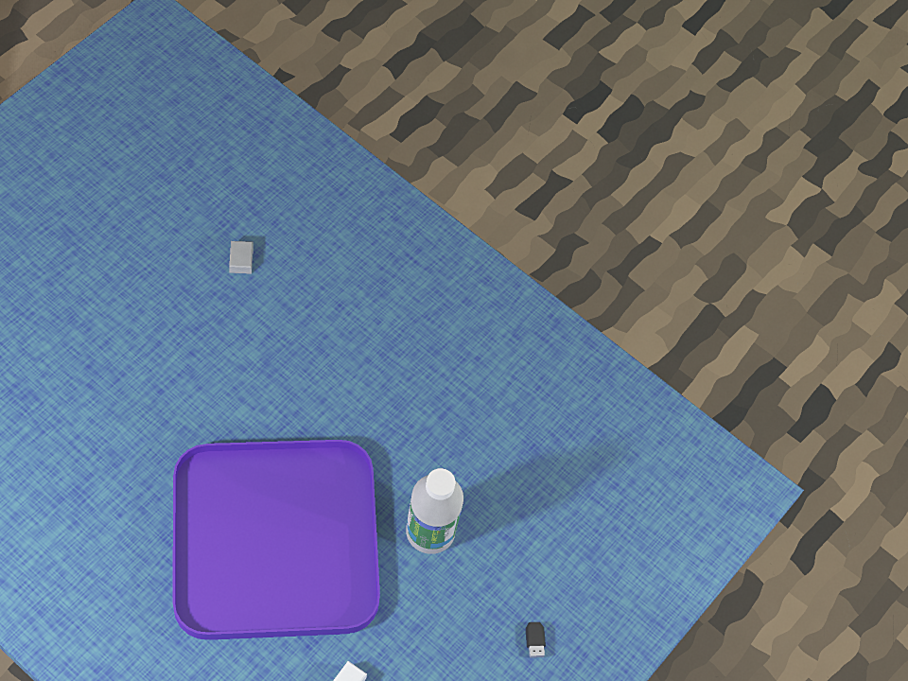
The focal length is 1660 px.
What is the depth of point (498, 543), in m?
1.856
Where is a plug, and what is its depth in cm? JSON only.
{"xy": [535, 638], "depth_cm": 179.6}
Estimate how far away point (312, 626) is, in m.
1.789
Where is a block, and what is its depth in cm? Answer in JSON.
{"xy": [240, 257], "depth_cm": 197.6}
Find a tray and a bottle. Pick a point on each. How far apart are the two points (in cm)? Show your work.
Tray: pixel (274, 539), depth ≈ 183.1 cm
Bottle: pixel (434, 512), depth ≈ 174.9 cm
Gap across the image ≈ 18.2 cm
Depth gap = 183.1 - 174.9 = 8.2 cm
Total distance = √(gap across the image² + depth gap²) = √(18.2² + 8.2²) = 20.0 cm
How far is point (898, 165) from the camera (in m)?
3.196
